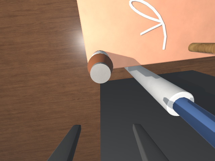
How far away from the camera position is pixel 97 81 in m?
0.157

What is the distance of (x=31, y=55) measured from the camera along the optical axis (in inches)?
39.27

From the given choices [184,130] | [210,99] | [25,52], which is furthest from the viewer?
[25,52]

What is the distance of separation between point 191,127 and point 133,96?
35.8cm

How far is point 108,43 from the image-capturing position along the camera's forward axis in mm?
279

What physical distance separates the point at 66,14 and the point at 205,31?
38.38 inches

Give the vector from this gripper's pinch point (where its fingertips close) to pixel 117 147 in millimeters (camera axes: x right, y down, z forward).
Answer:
(39, 221, 316)

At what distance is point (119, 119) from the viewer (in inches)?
22.06

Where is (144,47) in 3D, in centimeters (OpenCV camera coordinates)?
(10.1, -8.8, 28.8)

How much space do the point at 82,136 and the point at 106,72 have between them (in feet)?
4.791

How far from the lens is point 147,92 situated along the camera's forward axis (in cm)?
80.1

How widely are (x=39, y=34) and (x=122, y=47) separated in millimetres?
980

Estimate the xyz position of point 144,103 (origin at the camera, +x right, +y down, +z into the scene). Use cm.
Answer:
(23.3, 14.9, 66.3)

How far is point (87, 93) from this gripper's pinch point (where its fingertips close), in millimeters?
1099

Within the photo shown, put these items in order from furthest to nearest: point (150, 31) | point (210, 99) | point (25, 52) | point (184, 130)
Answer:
point (25, 52), point (210, 99), point (184, 130), point (150, 31)

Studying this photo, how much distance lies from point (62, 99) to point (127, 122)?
0.879m

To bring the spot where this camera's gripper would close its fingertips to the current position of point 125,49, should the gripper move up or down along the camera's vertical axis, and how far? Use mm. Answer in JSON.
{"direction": "up", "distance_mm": 126}

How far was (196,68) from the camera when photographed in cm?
115.5

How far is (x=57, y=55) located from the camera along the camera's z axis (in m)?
1.013

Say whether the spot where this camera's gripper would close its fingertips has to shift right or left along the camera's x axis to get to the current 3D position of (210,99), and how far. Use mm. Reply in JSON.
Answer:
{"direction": "right", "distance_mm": 613}

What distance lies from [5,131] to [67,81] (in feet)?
3.313

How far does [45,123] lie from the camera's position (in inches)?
49.76

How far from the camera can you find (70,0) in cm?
87.5

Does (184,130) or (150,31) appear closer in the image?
(150,31)

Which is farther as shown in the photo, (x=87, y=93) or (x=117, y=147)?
(x=87, y=93)

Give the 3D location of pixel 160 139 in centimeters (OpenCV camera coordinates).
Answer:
(21.3, 23.7, 42.6)

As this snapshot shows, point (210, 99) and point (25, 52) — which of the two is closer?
point (210, 99)
